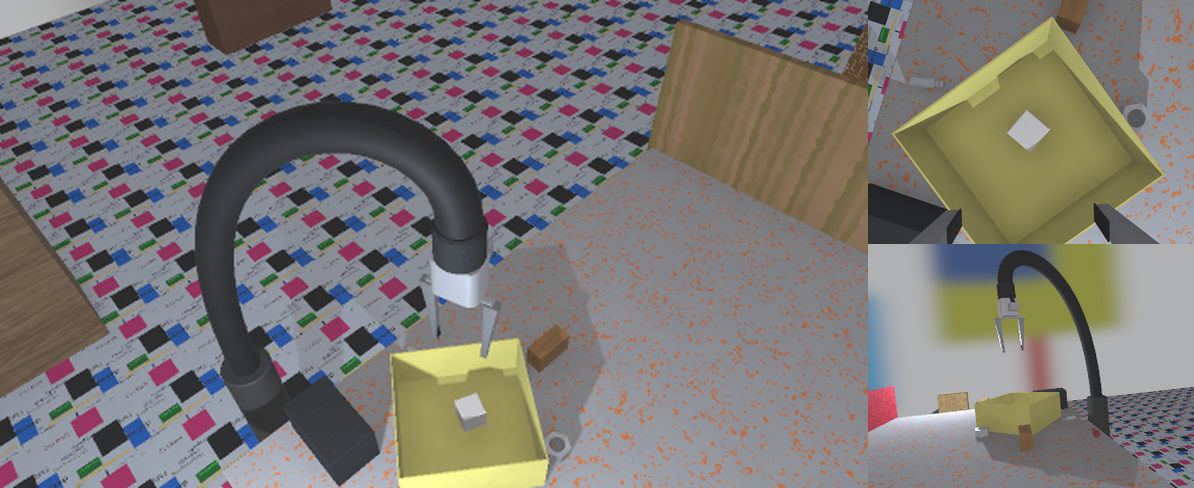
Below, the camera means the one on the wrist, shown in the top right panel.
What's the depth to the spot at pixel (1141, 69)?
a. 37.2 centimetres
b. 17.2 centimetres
a
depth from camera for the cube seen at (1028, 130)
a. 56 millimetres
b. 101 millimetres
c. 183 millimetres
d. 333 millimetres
d
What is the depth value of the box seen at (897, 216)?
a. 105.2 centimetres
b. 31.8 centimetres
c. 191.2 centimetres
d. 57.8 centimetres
b
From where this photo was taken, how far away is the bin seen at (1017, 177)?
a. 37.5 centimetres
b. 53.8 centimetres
a
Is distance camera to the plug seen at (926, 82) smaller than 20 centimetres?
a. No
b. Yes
a
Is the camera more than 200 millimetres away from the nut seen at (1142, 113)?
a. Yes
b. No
a
